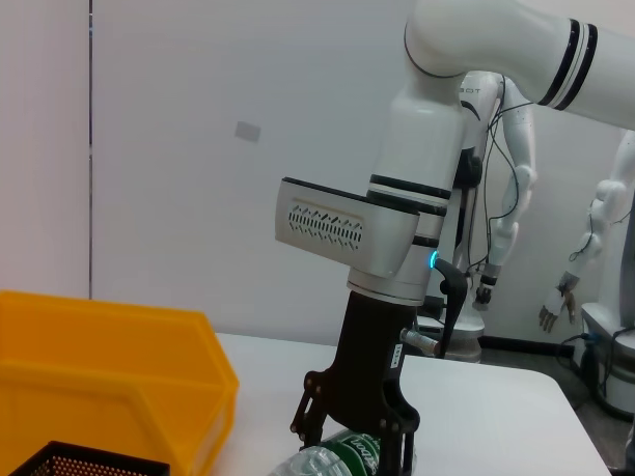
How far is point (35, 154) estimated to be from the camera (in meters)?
0.692

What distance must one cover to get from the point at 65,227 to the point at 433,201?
1.698ft

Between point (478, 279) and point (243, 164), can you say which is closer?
point (243, 164)

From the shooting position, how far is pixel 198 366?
53.3 centimetres

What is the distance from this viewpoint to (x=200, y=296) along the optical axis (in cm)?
82.6

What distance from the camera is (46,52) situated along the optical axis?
688mm

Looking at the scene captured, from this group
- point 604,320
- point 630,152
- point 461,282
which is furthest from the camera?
point 604,320

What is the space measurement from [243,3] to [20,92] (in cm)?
26.7

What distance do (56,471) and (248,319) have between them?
0.481 metres

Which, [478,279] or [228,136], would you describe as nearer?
[228,136]

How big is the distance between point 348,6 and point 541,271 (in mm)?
2340

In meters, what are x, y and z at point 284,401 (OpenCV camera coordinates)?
(-0.033, 0.168, 0.647)

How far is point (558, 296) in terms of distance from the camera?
2410mm

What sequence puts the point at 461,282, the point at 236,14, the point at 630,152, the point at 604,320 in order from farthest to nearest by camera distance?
the point at 604,320
the point at 630,152
the point at 461,282
the point at 236,14

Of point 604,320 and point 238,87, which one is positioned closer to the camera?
point 238,87

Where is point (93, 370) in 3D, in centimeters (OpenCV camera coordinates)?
(-19.1, 11.4, 54.4)

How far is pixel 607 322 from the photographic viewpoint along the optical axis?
2.615 meters

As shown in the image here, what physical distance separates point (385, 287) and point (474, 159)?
79.16 inches

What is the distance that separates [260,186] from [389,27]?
24.2 centimetres

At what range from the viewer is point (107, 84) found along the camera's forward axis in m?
0.776

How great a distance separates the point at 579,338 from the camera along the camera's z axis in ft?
9.186

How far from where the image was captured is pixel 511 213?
2258mm

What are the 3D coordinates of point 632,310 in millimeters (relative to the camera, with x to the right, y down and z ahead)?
(1256, 290, 2555)
